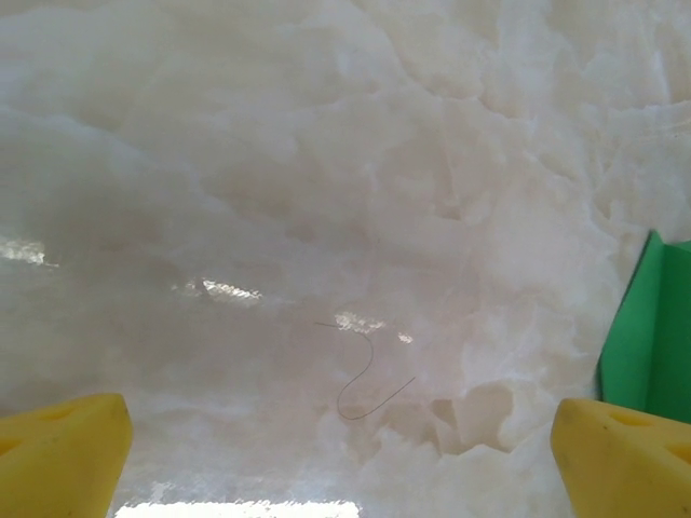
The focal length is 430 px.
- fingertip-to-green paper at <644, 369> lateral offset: 15 cm to the right
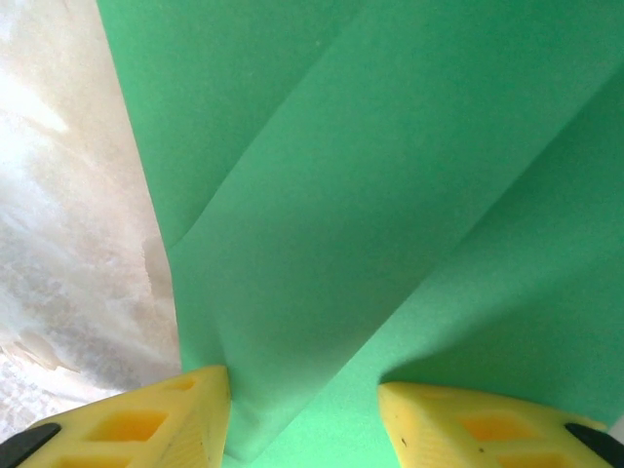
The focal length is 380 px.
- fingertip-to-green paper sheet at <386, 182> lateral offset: 1 cm to the right
